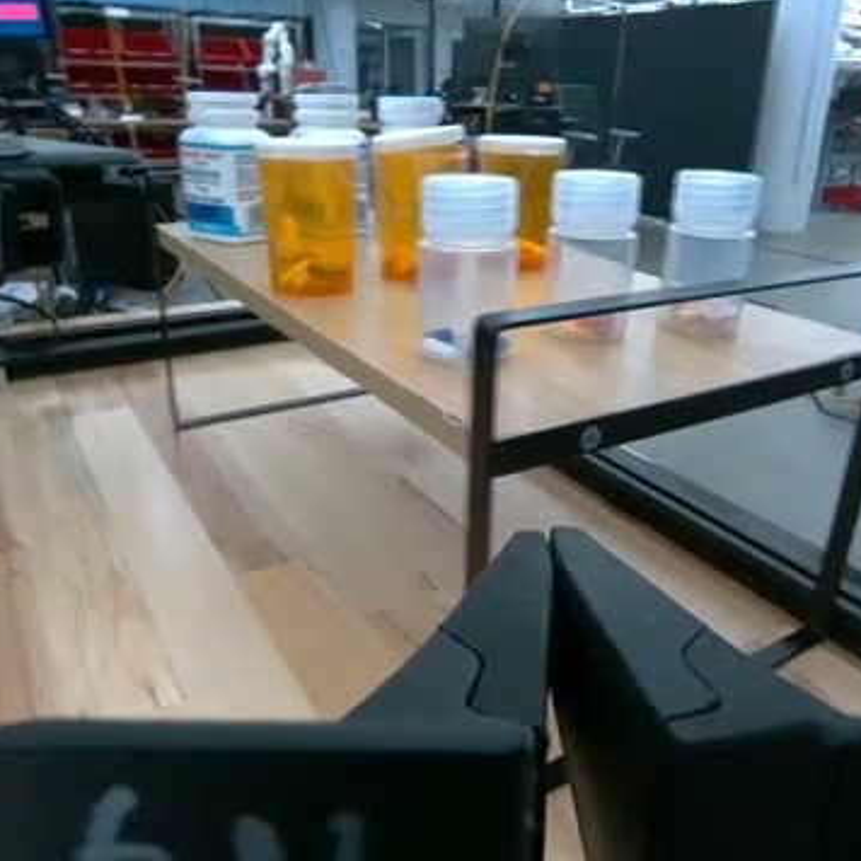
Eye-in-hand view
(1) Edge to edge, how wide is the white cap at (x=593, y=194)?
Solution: 3.3 cm
